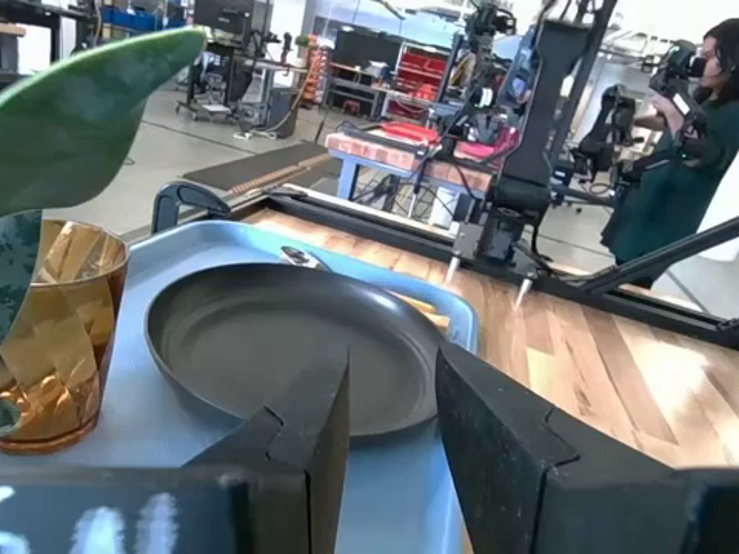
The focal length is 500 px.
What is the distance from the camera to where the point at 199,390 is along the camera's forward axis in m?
0.346

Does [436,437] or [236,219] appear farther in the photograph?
[236,219]

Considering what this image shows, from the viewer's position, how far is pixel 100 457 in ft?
0.914

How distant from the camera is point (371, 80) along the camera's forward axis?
16.082ft

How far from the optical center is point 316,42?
16.035 feet

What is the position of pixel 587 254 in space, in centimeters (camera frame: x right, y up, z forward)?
(145.4, 14.8, 337.9)

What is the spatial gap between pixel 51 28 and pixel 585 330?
4.313m

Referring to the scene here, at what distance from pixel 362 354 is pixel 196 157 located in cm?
439.1

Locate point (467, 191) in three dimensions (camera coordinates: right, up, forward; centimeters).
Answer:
(34.6, 30.3, 179.0)

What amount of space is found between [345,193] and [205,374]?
1.564 meters

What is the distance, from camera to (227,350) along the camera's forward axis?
397 millimetres

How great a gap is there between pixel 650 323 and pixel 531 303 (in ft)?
0.609

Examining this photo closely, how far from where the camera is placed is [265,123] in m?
5.731

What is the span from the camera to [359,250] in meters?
0.721

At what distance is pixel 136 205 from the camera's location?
3.056 meters

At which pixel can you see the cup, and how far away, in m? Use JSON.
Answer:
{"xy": [54, 330], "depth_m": 0.241}

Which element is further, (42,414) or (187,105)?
(187,105)

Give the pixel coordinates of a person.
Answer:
(728, 151)

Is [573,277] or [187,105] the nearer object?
[573,277]
